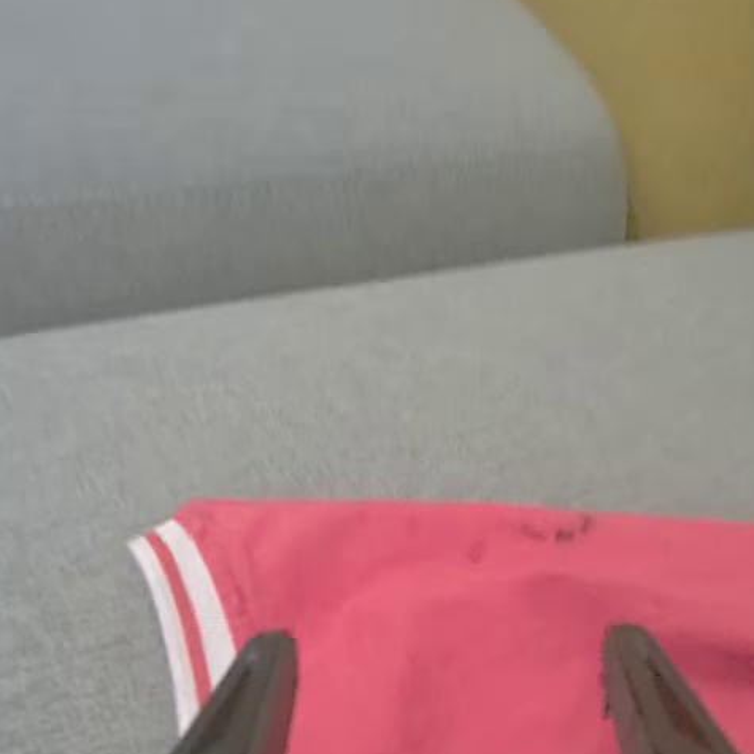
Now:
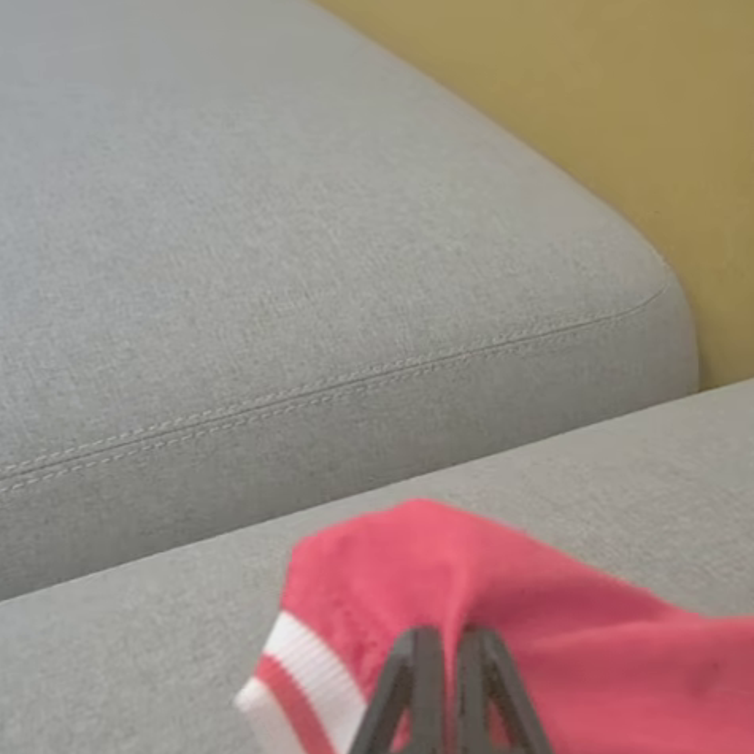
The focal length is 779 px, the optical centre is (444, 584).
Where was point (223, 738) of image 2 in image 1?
[67, 514]
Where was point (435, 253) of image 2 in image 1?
[361, 55]
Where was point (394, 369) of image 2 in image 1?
[303, 176]
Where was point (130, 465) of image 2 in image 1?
[0, 243]
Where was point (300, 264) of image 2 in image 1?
[209, 43]
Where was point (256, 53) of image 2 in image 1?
out of view
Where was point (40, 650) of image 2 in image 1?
out of view
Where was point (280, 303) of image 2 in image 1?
[182, 84]
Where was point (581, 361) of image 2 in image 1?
[505, 201]
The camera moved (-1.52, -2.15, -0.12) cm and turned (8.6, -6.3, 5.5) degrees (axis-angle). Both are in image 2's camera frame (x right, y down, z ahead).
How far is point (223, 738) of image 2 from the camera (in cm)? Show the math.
In image 1: (67, 514)
Lens distortion: small
Without the rotation = (67, 514) rotated by (-8.6, 6.3, -5.5) degrees = (168, 663)
Parallax in y = 663 − 738 = -75 px
Pixels from centre = 663 − 584 = 79 px
Depth = (focal length × move down − pixels from centre × move ahead) / parallax = (779 × (-2.15) − 79 × (-0.12)) / (-75) = (-1674.85 − (-9.48)) / (-75) = -1665.37 / (-75) = 22.2 cm
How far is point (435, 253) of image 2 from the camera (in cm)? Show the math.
In image 1: (361, 55)
Lens distortion: too large to triangulate
Depth ≈ 45.3 cm
